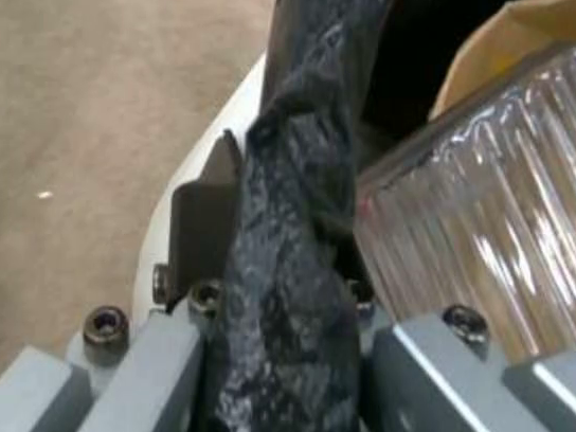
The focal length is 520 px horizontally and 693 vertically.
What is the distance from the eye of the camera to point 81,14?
55.2cm

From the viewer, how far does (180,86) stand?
56.0cm

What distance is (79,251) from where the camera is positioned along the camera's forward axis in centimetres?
45.0

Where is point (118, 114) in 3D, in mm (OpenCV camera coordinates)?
(-178, -80, 518)

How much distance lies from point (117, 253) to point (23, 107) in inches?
6.11

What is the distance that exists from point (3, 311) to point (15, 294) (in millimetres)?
14

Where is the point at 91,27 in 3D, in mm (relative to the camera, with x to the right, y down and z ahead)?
(-222, -161, 551)

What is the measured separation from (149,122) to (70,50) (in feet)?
0.36

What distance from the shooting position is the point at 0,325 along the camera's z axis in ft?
1.32

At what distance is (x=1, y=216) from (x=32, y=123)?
0.08m

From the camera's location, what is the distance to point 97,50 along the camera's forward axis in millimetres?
541

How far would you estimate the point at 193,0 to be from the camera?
2.026 feet

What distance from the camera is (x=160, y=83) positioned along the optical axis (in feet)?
1.81

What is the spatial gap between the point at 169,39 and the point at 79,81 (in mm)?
114

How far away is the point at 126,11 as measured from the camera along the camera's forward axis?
0.58 metres

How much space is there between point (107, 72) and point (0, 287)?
210mm

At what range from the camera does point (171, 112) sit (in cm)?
54.2

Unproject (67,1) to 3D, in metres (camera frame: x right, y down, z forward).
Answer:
(-0.253, -0.185, 0.552)
